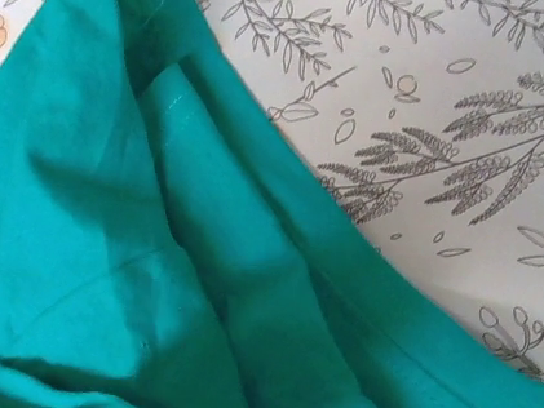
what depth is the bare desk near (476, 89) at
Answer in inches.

6.0 inches

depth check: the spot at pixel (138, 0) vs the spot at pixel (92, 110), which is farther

The spot at pixel (138, 0)

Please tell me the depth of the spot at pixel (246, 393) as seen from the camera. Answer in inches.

5.6 inches

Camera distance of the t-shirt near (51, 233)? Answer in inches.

5.6 inches

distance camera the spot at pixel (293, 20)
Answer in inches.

6.8 inches

